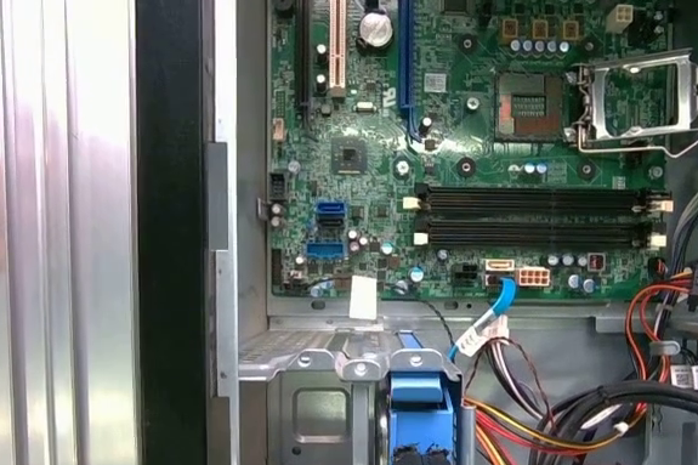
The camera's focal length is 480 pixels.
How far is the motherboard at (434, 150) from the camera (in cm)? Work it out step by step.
Real size ~ 24.4 cm
Opposite edges: (270, 150), (664, 150)
Size in the image = 664 - 270 = 394 px
Distance = focal length * real size / size in the image = 480 * 24.4 / 394 = 29.7 cm
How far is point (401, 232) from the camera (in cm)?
29.5
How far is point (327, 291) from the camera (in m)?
0.296
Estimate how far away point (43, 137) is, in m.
0.307
